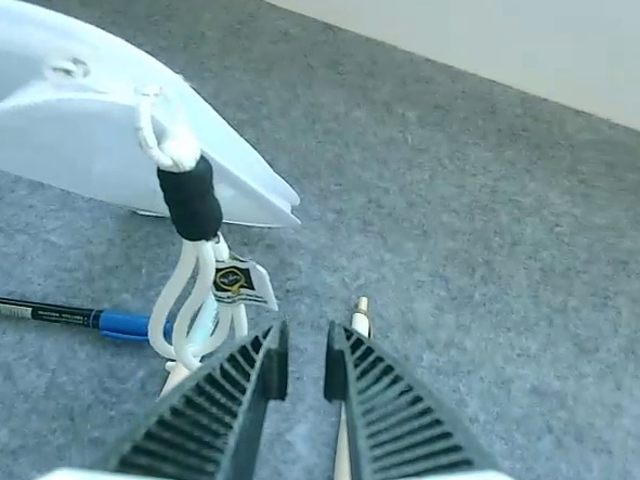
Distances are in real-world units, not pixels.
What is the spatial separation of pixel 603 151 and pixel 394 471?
41.9 centimetres

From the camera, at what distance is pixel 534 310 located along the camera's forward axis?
1.027 ft

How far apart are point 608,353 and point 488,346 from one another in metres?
0.074

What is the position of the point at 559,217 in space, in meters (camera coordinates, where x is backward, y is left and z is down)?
(-0.363, -0.178, -0.017)

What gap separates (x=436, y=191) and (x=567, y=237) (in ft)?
0.324

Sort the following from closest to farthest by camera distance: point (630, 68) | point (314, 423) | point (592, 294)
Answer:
1. point (314, 423)
2. point (592, 294)
3. point (630, 68)

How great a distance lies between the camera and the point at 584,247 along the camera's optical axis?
347mm

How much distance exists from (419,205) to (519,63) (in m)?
0.202

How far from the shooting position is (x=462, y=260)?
333 millimetres

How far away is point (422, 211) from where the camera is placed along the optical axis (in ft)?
1.168

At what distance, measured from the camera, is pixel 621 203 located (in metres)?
0.378

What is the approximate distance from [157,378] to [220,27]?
35.0 cm

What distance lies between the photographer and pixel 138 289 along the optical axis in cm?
30.2

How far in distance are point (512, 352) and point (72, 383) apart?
0.252 m

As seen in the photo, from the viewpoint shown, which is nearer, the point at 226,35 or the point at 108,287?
the point at 108,287

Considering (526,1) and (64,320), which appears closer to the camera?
(64,320)

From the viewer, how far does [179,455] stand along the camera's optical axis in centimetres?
8.3

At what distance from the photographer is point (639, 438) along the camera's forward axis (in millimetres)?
269

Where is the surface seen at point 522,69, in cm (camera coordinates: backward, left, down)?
(-45.7, -18.9, -15.9)

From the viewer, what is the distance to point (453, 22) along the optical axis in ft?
1.493

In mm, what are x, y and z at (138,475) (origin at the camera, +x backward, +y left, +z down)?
(-77, 28, 37)

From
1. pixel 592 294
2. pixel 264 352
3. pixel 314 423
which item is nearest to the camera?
pixel 264 352

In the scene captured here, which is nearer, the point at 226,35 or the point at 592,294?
the point at 592,294
